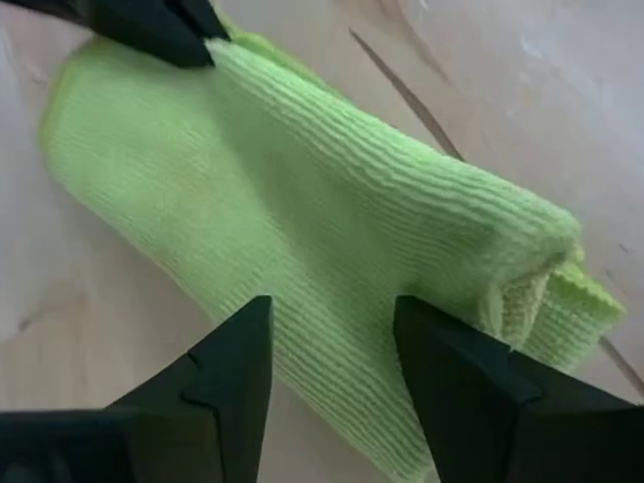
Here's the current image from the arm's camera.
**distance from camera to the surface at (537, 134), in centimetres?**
13.3 cm

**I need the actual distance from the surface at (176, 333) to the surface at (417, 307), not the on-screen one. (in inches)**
3.4 in

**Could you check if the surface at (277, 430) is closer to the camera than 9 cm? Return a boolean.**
false

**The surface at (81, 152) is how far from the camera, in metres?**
0.138 m

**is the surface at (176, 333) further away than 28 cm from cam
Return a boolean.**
false

